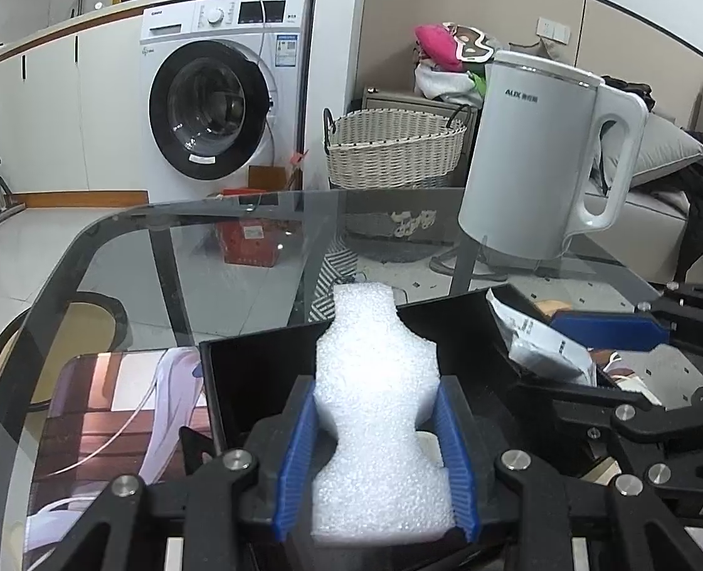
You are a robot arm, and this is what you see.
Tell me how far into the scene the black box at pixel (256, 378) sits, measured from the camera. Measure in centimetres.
17.9 cm
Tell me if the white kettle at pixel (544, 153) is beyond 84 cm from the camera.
No
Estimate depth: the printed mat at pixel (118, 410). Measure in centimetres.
20.3 cm
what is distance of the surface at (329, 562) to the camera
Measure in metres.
0.144 m
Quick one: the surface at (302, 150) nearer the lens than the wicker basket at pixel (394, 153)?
No
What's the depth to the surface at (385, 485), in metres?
0.087 m
